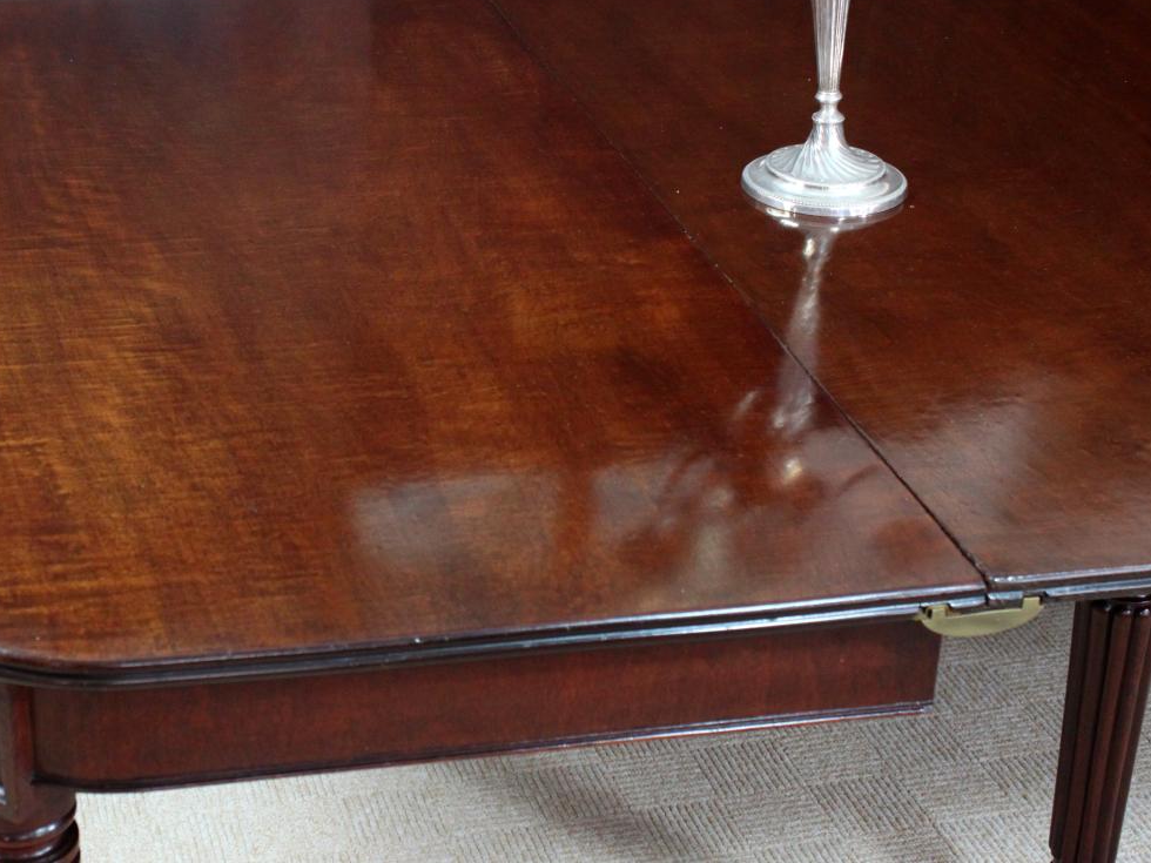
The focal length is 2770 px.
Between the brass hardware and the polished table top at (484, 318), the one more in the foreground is the brass hardware.
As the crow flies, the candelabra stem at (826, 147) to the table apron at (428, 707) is 0.75m.
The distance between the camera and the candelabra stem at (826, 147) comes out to 2.41m.
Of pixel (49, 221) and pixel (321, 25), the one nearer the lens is pixel (49, 221).
